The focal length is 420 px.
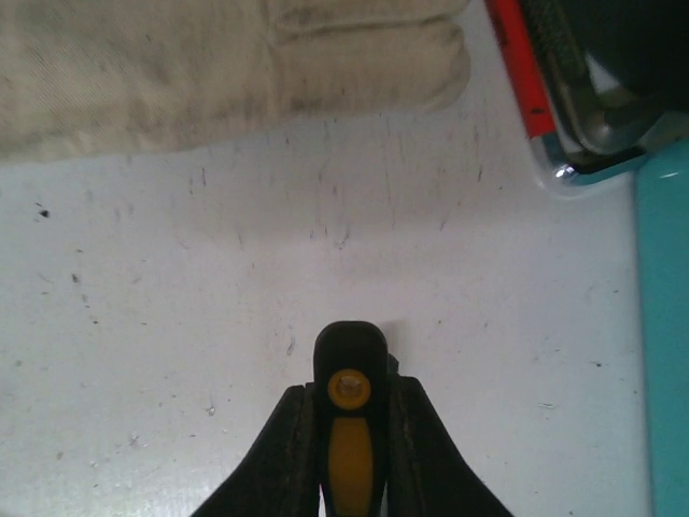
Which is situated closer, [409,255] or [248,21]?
[248,21]

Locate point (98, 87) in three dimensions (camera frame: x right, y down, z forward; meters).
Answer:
(-0.086, -0.060, 0.146)

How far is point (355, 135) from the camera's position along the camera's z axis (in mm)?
180

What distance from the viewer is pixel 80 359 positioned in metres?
0.160

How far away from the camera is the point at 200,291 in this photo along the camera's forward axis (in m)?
0.168

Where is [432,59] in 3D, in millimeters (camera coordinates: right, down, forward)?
(35, -76, 162)

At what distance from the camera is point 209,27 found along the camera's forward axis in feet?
0.499

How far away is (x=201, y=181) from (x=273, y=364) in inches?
3.17

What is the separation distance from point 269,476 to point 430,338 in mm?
134

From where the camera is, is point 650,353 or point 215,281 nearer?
point 215,281

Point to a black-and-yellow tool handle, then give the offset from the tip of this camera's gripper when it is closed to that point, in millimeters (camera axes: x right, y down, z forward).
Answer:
(350, 392), offset (1, -6, -14)

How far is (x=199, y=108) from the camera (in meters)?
0.150

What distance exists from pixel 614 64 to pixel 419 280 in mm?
142

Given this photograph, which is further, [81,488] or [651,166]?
[651,166]

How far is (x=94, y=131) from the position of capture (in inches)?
5.72

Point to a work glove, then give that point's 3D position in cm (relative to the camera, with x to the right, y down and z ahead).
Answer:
(214, 65), at (-4.6, -7.0, 15.1)

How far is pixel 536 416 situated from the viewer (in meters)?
0.197

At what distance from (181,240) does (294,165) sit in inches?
2.17

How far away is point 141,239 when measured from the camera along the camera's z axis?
164mm
